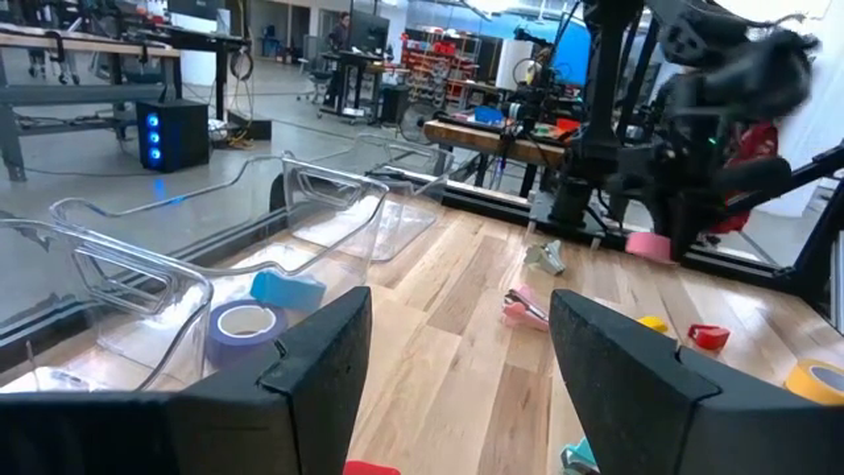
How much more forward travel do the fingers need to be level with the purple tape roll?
19.5 centimetres.
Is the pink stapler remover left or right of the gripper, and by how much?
Right 9.3 centimetres.
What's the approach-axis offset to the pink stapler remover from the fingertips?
30.6 centimetres.
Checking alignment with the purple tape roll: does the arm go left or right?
Left.
